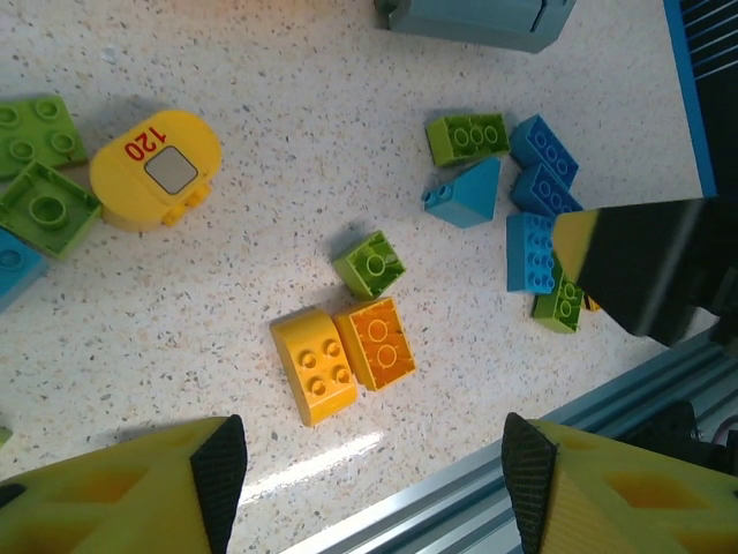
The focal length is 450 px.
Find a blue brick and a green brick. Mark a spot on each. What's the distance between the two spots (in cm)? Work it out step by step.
Blue brick: at (534, 143), depth ≈ 37.2 cm
Green brick: at (47, 210), depth ≈ 19.8 cm
Difference in the image plane ≈ 29.2 cm
Depth difference = 37.2 - 19.8 = 17.4 cm
Distance = √(difference in the image plane² + depth difference²) = √(29.2² + 17.4²) = 34.0 cm
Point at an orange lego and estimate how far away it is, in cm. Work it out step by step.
Location: (370, 328)
Edges: (347, 355), (404, 334)
Size in pixels = √((404 - 347)² + (355 - 334)²) = 61 px
True size ≈ 3.7 cm
Distance = focal length · true size / size in pixels = 450 · 3.7 / 61 = 27.3 cm
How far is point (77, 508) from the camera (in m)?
0.06
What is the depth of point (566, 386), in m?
0.39
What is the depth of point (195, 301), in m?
0.24
